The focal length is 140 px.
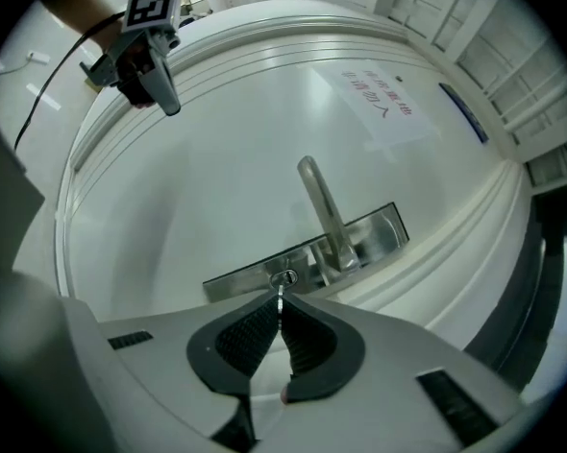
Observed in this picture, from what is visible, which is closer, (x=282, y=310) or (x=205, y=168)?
(x=282, y=310)

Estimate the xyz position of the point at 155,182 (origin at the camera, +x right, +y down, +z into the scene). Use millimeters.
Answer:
(-275, -91, 244)

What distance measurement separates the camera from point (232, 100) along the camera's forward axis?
0.256 metres

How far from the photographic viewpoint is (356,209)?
210mm

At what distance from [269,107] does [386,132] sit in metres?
0.245

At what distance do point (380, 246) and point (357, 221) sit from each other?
52 mm

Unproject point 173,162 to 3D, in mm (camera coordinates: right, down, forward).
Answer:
(-231, -132, 246)

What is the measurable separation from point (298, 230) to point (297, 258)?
41 mm

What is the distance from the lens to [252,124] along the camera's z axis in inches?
9.55

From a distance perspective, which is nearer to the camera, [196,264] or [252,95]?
[196,264]

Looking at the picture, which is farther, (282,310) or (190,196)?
(190,196)

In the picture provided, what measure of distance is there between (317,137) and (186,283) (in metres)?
0.342

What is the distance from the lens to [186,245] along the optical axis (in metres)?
0.223

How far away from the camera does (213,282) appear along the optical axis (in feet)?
0.688

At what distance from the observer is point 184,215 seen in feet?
0.752

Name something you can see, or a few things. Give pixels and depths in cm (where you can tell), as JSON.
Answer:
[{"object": "thin metal key", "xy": [281, 291]}, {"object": "steel lock plate", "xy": [377, 228], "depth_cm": 20.0}, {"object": "lever handle", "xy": [322, 205], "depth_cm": 14.6}]

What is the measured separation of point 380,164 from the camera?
0.706 feet

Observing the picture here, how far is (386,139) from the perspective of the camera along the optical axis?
0.721 feet
